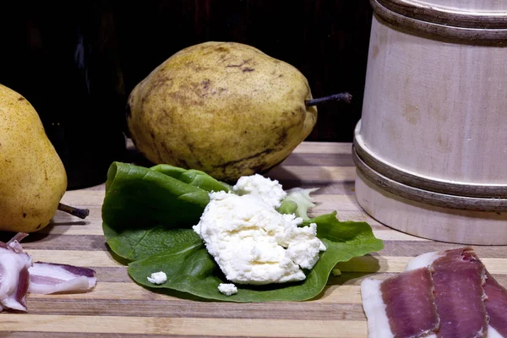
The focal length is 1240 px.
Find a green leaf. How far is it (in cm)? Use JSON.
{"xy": [183, 253], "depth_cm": 54.5}
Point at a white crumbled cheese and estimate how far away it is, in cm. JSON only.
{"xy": [256, 240], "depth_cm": 53.0}
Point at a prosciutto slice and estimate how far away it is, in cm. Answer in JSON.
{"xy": [59, 278], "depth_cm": 53.1}
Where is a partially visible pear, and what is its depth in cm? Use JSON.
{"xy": [221, 111], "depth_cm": 58.1}
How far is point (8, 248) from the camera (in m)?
0.530
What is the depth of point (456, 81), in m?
0.542
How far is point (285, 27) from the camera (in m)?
0.666
